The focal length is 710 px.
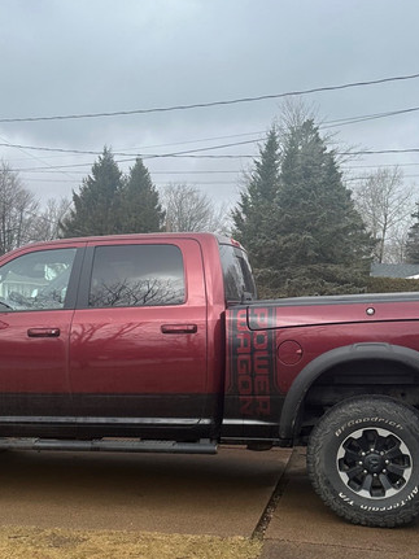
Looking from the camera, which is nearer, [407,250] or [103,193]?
[103,193]

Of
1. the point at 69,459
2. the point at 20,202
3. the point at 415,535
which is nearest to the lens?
the point at 415,535

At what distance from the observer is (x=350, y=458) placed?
4.67m

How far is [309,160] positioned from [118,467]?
23152 mm

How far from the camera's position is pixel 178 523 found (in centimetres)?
470

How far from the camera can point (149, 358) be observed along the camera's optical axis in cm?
490

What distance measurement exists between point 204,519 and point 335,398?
1.23 meters

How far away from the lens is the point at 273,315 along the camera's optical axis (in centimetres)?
480

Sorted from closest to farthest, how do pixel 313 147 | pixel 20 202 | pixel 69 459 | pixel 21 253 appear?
pixel 21 253 → pixel 69 459 → pixel 313 147 → pixel 20 202

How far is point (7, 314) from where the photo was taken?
16.9ft

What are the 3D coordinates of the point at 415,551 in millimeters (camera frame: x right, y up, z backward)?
(1230, -1628, -4212)

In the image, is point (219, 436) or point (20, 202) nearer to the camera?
point (219, 436)

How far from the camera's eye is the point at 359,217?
95.7 feet

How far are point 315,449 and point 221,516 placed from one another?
857mm

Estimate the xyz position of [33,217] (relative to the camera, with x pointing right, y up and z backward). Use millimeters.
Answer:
(-16711, 5830, -67271)

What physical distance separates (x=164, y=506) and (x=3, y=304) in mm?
1918

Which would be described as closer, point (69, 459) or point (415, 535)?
point (415, 535)

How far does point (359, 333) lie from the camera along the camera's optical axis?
15.4ft

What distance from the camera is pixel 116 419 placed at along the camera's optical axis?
16.4 ft

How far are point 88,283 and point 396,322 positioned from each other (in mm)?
2166

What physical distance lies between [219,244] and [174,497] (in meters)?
1.97

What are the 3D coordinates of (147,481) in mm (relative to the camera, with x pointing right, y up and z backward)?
(-522, -1698, -5838)

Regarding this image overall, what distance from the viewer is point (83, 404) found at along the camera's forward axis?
5.01 m
